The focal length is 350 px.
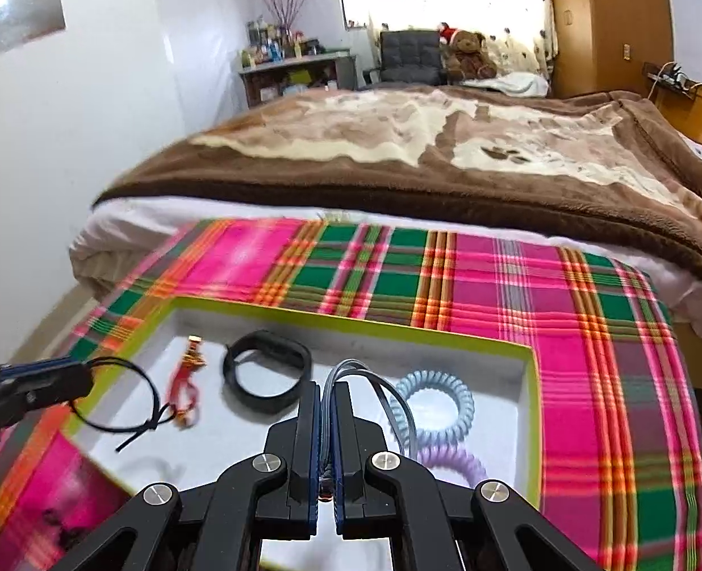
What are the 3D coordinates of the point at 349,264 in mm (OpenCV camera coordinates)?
(-1, -20, 331)

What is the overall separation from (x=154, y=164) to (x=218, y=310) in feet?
2.173

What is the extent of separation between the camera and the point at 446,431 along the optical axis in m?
0.182

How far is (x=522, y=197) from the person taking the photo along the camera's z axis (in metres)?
0.440

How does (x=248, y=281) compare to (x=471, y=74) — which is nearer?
(x=248, y=281)

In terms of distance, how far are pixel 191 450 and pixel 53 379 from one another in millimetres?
102

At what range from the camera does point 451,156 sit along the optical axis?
75.5 centimetres

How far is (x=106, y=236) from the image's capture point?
596 mm

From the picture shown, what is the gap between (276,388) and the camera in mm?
224

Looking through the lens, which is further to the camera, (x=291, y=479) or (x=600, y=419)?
(x=600, y=419)

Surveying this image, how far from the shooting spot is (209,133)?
0.876m

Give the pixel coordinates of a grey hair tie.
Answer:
[369,384]

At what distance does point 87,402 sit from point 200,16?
2.352 m

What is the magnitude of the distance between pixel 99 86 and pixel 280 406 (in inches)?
67.20

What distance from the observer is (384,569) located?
12.9 centimetres

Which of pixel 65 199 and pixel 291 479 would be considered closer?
pixel 291 479

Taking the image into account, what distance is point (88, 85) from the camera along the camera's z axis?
1026 mm

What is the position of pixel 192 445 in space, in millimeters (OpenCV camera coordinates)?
(-100, 101, 190)
